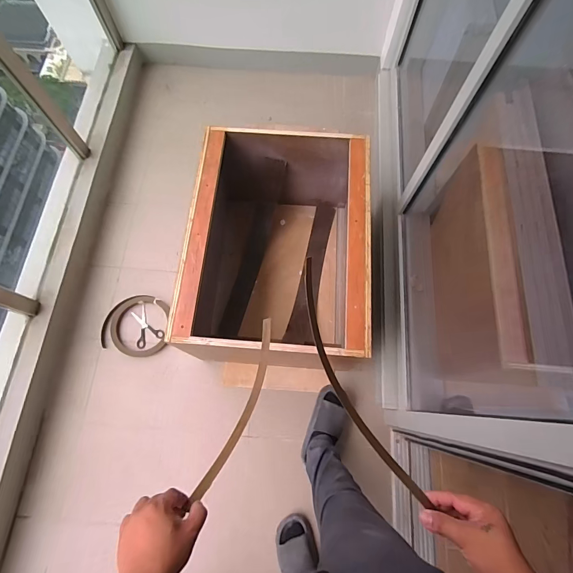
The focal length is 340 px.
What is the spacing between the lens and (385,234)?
126.9cm

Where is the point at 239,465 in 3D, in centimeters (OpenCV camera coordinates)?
(-16.1, 61.6, 116.8)

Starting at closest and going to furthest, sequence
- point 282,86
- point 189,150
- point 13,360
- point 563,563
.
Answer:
point 563,563 → point 13,360 → point 189,150 → point 282,86

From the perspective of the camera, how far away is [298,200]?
1.36 metres

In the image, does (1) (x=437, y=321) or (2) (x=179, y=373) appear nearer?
(1) (x=437, y=321)

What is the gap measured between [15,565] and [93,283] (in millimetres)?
933

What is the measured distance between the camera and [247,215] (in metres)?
1.28

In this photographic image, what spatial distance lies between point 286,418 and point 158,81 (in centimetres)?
158.3

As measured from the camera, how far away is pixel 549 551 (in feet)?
3.21

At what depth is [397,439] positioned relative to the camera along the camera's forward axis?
115.1 centimetres

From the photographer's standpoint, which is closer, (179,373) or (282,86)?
(179,373)

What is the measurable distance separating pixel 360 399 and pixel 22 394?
1.14m

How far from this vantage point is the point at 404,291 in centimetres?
112.6

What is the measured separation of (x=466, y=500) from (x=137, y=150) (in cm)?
159.5

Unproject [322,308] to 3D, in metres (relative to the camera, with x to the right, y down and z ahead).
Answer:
(0.139, 0.084, 1.310)

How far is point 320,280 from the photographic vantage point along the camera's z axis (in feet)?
4.43

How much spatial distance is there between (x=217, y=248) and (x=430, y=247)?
754 mm

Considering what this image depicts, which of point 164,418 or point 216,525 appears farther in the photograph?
point 164,418

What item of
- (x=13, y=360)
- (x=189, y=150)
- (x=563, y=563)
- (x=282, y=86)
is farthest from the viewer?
(x=282, y=86)

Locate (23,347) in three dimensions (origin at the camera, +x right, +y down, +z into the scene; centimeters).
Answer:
(-90.0, 20.9, 116.2)

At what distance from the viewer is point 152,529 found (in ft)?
1.38

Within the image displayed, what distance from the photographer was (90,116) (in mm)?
1432

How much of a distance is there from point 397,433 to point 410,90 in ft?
4.58
